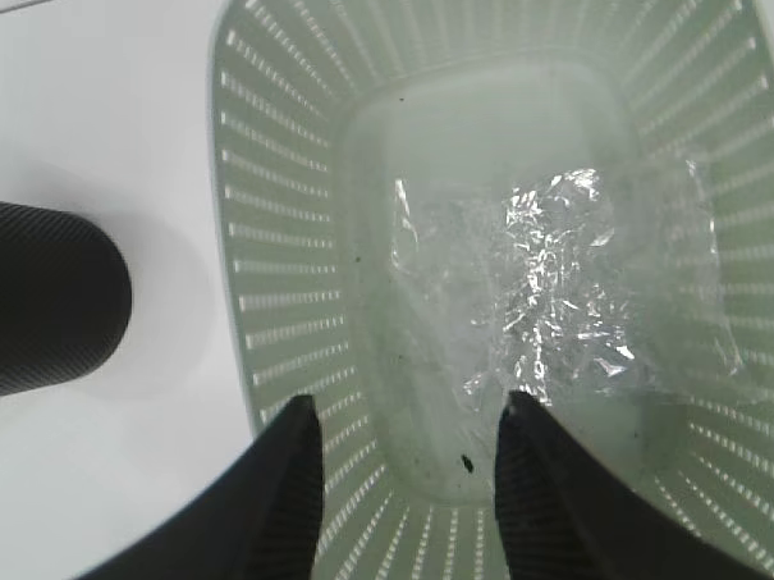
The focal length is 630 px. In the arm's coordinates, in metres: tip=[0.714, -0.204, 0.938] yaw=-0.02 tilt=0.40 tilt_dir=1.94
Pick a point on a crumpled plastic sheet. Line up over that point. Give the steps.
Crumpled plastic sheet: at (563, 297)
Going straight down, the gripper lands at: (452, 320)
Error right in the picture ≈ 0.044 m
Error up in the picture ≈ 0.010 m
Picture right, in the arm's axes = (cos(yaw), sin(yaw)) = (cos(-0.02), sin(-0.02)) = (1.000, -0.020)
Picture up, in the arm's axes = (-sin(yaw), cos(yaw)) = (0.020, 1.000)
Move = error right × picture right + error up × picture up = 0.044 × (1.000, -0.020) + 0.010 × (0.020, 1.000) = (0.044, 0.009) m
Target = tip + move = (0.714, -0.204) + (0.044, 0.009) = (0.758, -0.195) m
Distance to move = √(0.044² + 0.009²) = 0.045 m
Already lined up (within 0.02 m)? 0.045 ≥ 0.02, so no
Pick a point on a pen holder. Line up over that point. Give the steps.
Pen holder: at (51, 297)
Going straight down, the gripper lands at: (452, 320)
Error right in the picture ≈ -0.143 m
Error up in the picture ≈ 0.013 m
Picture right, in the arm's axes = (cos(yaw), sin(yaw)) = (cos(-0.02), sin(-0.02)) = (1.000, -0.020)
Picture up, in the arm's axes = (-sin(yaw), cos(yaw)) = (0.020, 1.000)
Move = error right × picture right + error up × picture up = -0.143 × (1.000, -0.020) + 0.013 × (0.020, 1.000) = (-0.143, 0.016) m
Target = tip + move = (0.714, -0.204) + (-0.143, 0.016) = (0.571, -0.188) m
Distance to move = √((-0.143)² + 0.016²) = 0.144 m
Already lined up (within 0.02 m)? 0.144 ≥ 0.02, so no
